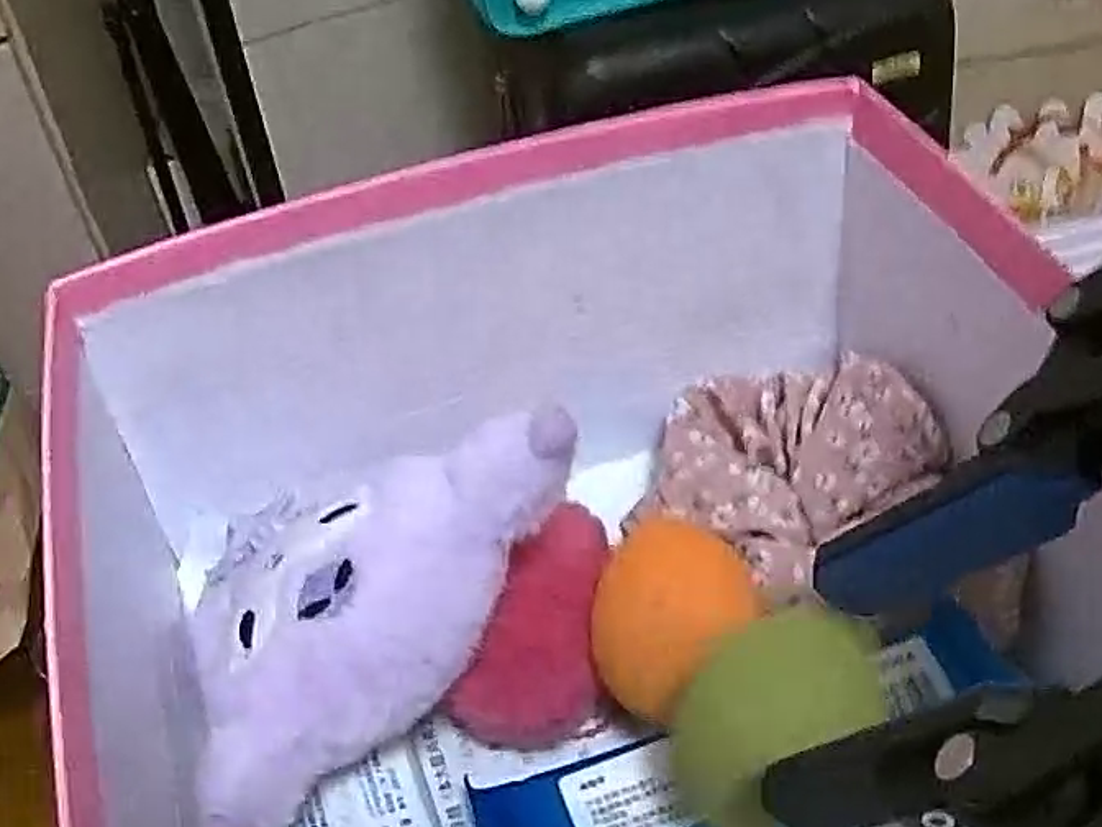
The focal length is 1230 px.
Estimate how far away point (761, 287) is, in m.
0.314
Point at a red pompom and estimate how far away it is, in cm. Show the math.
Position in the image: (535, 647)
Opposite edges: (501, 749), (602, 523)
Apparent size = sqrt((602 - 501)^2 + (749 - 523)^2) = 248 px
Actual size: about 5.8 cm
Distance from the camera = focal length * actual size / apparent size = 1230 * 5.8 / 248 = 28.8 cm
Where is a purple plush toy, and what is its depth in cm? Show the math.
Position in the image: (363, 622)
Opposite edges: (200, 726), (570, 419)
Apparent size = sqrt((570 - 200)^2 + (726 - 419)^2) = 481 px
Actual size: about 9.9 cm
Distance from the camera = focal length * actual size / apparent size = 1230 * 9.9 / 481 = 25.3 cm
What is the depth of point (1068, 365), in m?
0.184
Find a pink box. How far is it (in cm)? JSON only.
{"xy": [461, 187], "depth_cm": 27.6}
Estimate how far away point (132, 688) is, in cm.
23.3
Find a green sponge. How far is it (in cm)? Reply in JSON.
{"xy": [773, 721], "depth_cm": 21.4}
